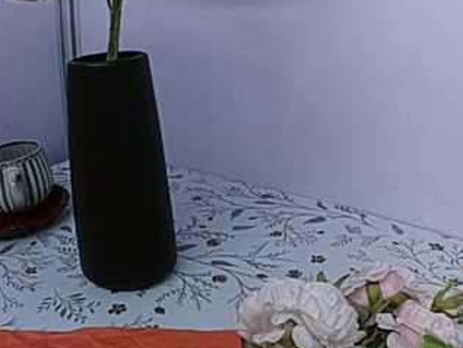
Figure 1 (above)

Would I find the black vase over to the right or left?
left
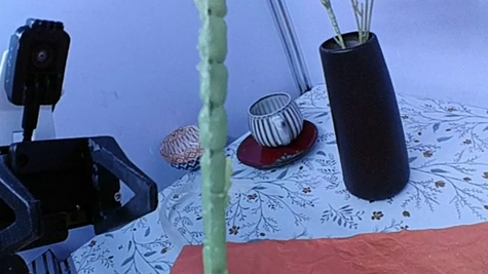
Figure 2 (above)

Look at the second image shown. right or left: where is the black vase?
right
